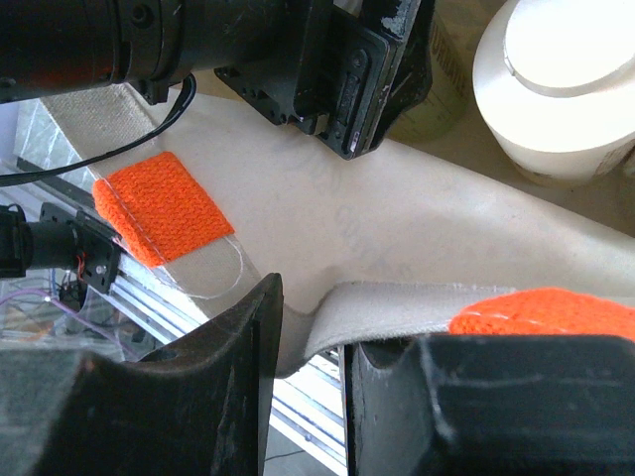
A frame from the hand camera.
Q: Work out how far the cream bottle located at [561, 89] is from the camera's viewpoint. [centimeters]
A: 12.0 cm.
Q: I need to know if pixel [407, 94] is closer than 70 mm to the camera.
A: No.
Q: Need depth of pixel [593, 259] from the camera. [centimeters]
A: 18.7 cm.
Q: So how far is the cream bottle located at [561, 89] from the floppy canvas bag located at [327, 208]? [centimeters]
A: 10.2 cm.
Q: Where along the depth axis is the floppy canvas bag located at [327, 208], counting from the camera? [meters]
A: 0.185 m.
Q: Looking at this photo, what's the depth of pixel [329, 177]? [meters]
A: 0.191 m.
